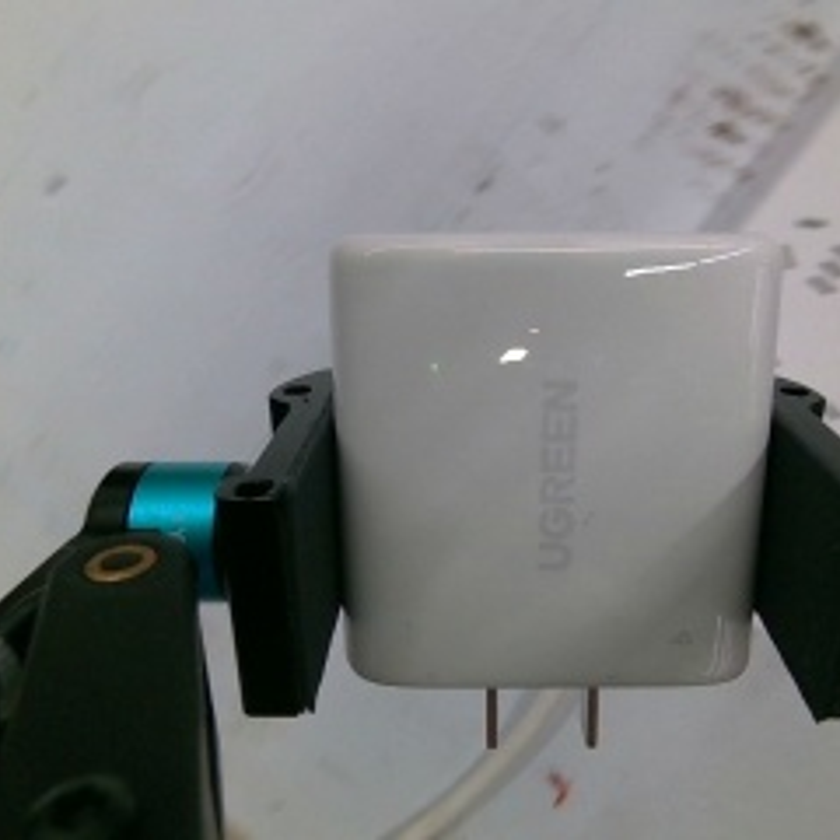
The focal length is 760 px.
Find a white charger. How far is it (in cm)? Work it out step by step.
Pixel: (554, 358)
Edges: (556, 236), (556, 684)
Apparent span = 684 - 236 = 448 px
Actual span ~ 5.4 cm
Distance from the camera = focal length * actual span / apparent span = 760 * 5.4 / 448 = 9.2 cm
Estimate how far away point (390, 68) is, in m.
0.26
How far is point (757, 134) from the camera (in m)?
0.26
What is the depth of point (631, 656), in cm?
9.4
